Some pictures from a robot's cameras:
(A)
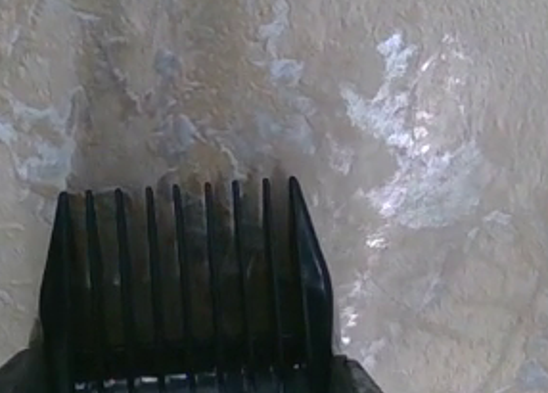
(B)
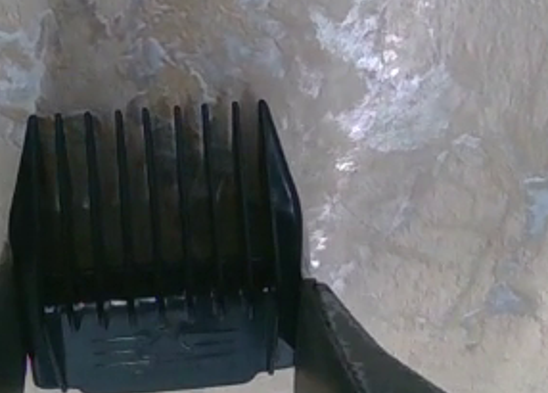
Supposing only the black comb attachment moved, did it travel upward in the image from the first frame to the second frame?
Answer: yes
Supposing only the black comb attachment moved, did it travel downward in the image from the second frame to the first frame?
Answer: yes
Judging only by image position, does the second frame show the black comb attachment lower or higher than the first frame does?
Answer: higher
